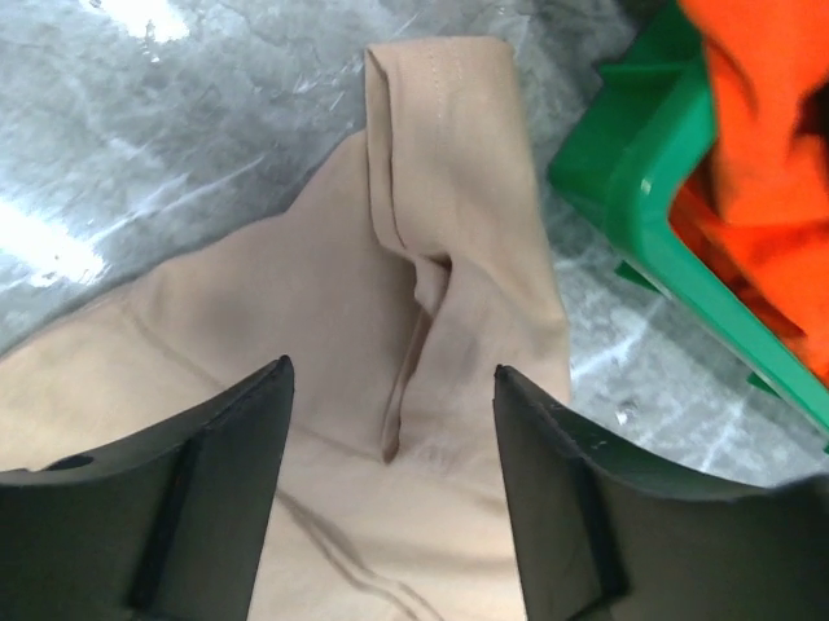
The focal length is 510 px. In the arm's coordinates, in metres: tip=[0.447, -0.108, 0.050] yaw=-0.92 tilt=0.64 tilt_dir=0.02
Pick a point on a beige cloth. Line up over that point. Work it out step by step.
Beige cloth: at (402, 281)
Going straight down, the gripper lands at: (355, 328)
Offset right in the picture ~ 0.017 m
Offset up in the picture ~ 0.016 m
Picture right, in the arm's axes = (cos(yaw), sin(yaw)) = (cos(-0.92), sin(-0.92)) = (0.606, -0.796)
Picture up, in the arm's axes = (-sin(yaw), cos(yaw)) = (0.796, 0.606)
Move = offset right * picture right + offset up * picture up = 0.017 * (0.606, -0.796) + 0.016 * (0.796, 0.606) = (0.023, -0.004) m
Goal = tip + move = (0.447, -0.108) + (0.023, -0.004) = (0.470, -0.112) m
Length of the move = sqrt(0.023**2 + (-0.004)**2) = 0.023 m
Lined up before the move (within 0.02 m)? 0.023 >= 0.02, so no
